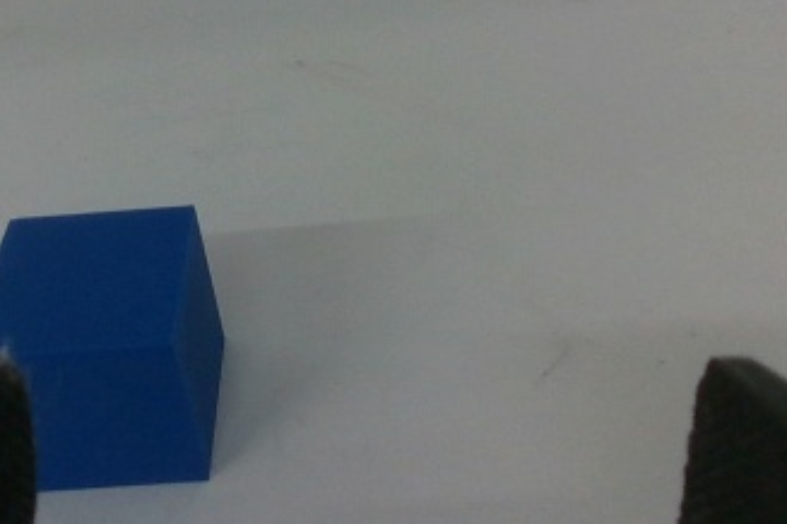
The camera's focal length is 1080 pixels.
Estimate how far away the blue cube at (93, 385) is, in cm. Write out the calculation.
Physical size: about 6.8 cm
Opposite edges: (82, 216), (100, 484)
Size in the image = sqrt((100 - 82)^2 + (484 - 216)^2) = 269 px
Depth = focal length * physical size / size in the image = 1080 * 6.8 / 269 = 27.3 cm
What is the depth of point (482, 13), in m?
0.46
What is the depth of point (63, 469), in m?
0.27
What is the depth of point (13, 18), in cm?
51.0
